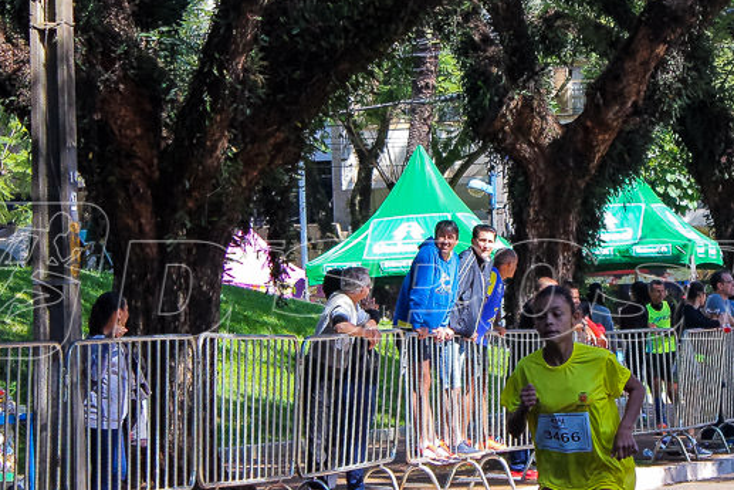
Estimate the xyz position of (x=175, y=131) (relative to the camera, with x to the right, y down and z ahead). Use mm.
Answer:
(-1475, -878, 13083)

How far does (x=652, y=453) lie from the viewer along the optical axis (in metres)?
18.4

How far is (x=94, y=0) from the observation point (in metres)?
12.8

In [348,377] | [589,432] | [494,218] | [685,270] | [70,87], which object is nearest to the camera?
[589,432]

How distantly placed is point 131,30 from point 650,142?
37.8ft

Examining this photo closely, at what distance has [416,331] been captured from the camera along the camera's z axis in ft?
47.1

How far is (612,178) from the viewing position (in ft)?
73.2

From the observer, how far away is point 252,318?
2903cm

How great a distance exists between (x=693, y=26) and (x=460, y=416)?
6460 mm

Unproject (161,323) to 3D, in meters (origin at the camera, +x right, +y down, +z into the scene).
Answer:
(-1.61, 0.61, 13.30)

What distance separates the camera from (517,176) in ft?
69.6

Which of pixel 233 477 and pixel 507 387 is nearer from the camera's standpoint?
pixel 507 387

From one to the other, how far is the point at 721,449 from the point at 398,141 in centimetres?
3902

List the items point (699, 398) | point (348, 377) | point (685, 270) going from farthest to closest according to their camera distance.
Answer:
1. point (685, 270)
2. point (699, 398)
3. point (348, 377)

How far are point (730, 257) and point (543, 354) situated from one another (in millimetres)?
16704

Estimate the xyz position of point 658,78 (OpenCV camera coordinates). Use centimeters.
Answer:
(389, -223, 2227)

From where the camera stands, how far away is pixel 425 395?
14.5 m

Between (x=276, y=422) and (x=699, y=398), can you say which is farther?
(x=699, y=398)

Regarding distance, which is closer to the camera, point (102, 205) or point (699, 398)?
point (102, 205)

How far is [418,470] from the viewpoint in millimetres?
16731

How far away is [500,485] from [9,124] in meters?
6.35

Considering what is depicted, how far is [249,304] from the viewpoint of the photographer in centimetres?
3030

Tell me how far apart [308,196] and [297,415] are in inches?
1223
